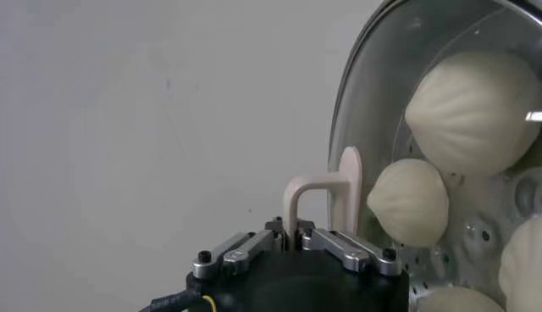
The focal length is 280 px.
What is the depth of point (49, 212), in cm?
49.9
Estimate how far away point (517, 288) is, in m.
0.114
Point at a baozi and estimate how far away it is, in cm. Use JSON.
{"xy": [407, 201], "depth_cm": 22.4}
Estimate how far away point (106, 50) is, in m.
0.470
